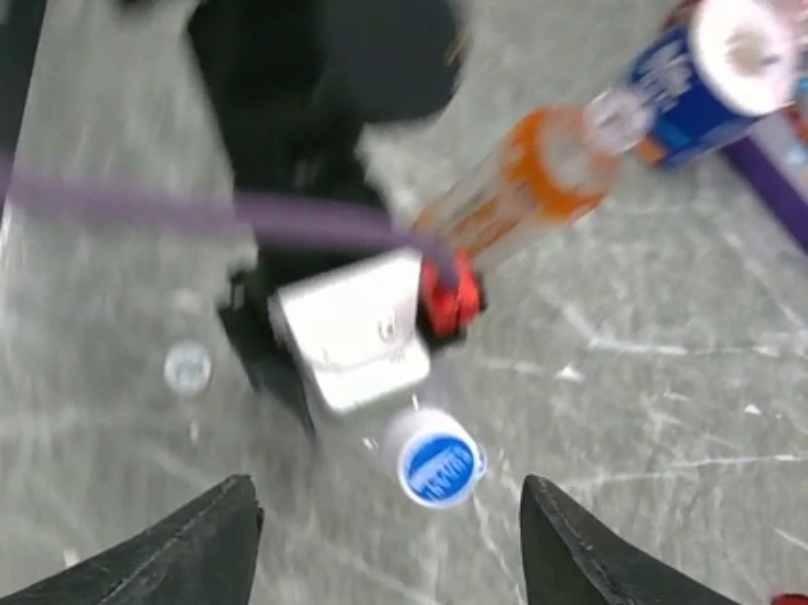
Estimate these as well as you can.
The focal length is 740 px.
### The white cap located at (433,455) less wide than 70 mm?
yes

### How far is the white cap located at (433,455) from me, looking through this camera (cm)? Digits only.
24.4

